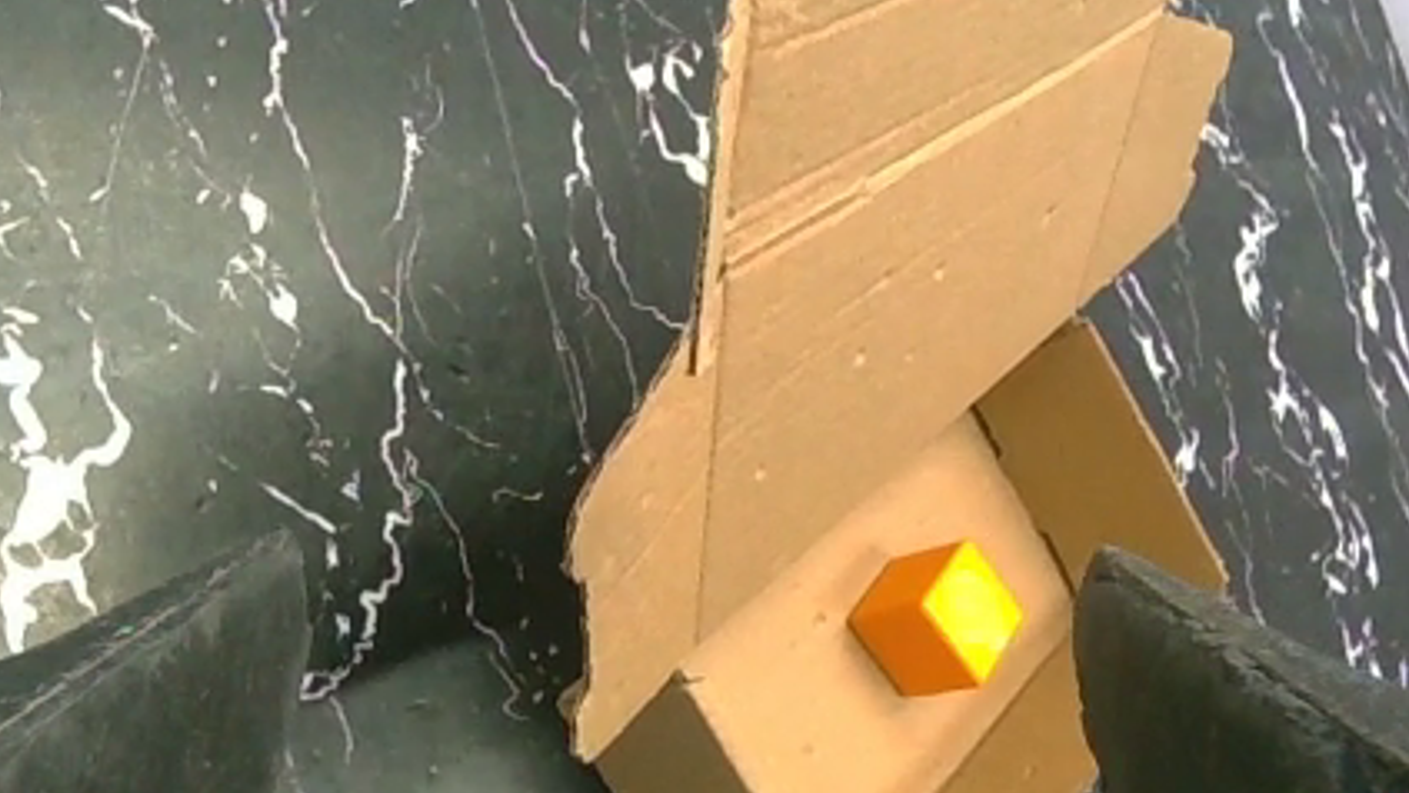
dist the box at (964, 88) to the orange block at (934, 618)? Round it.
15 cm
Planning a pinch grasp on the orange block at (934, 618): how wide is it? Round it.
4 cm
